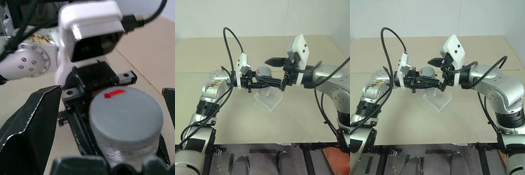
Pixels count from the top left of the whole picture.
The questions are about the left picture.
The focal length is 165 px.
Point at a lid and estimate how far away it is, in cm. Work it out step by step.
Position in the image: (125, 112)
Opposite edges: (89, 115), (162, 116)
Span in pixels = √((162 - 89)² + (116 - 115)²) = 73 px
True span ≈ 4.4 cm
Distance from the camera = focal length · true span / span in pixels = 165 · 4.4 / 73 = 9.9 cm
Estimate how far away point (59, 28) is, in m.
0.125
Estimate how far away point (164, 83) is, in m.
0.425
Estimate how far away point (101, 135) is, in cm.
9.3
